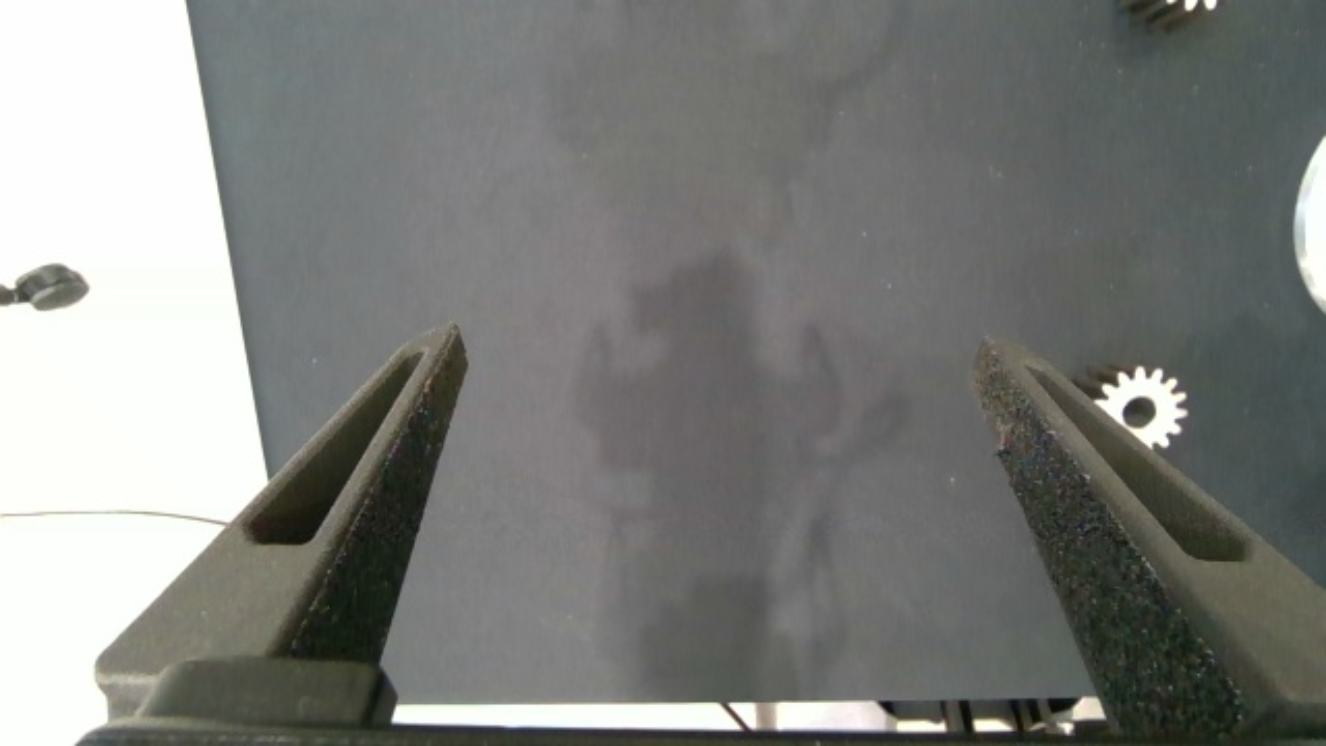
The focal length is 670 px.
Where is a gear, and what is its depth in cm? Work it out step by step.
Location: (1140, 396)
Edge pixels: (1107, 369), (1180, 427)
Size in pixels = √((1180 - 1107)² + (427 - 369)²) = 93 px
True size ≈ 4.1 cm
Depth = focal length × true size / size in pixels = 670 × 4.1 / 93 = 29.5 cm
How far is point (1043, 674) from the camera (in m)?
0.35
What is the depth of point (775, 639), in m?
0.36
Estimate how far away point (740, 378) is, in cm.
33.9
